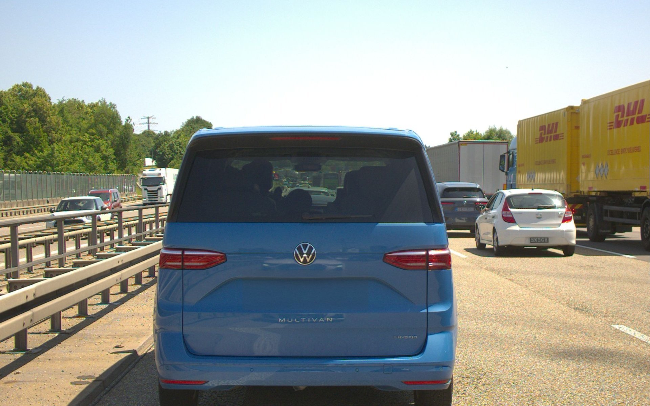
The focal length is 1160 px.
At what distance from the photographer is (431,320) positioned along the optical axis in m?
6.81

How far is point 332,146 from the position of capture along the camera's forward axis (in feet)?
22.6

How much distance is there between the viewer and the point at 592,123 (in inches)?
1309

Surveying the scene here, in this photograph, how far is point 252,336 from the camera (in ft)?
22.4

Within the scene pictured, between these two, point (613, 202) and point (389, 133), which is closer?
point (389, 133)

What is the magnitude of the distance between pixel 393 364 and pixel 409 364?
97mm

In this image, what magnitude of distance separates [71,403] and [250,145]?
2.16 meters

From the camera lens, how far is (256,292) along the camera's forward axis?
6814 millimetres

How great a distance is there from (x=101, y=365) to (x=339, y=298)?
3.12 m

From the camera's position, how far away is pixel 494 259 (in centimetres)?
2408

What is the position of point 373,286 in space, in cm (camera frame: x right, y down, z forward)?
(30, 51, 684)

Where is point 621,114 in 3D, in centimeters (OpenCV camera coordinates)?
(779, -219, 3030)

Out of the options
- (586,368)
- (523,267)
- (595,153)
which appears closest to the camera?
(586,368)

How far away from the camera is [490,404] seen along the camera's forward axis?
7985 millimetres

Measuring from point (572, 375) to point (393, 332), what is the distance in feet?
10.4

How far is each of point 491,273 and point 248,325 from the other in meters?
13.8

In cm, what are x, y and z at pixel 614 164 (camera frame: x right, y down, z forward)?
(777, -92, 3087)

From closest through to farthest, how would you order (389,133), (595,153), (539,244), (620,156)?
(389,133), (539,244), (620,156), (595,153)

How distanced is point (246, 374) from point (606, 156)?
86.7 feet

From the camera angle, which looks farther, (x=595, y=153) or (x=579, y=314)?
(x=595, y=153)

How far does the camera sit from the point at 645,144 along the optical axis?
28.1 meters

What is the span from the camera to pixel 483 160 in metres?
59.7

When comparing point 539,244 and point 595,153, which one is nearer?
point 539,244
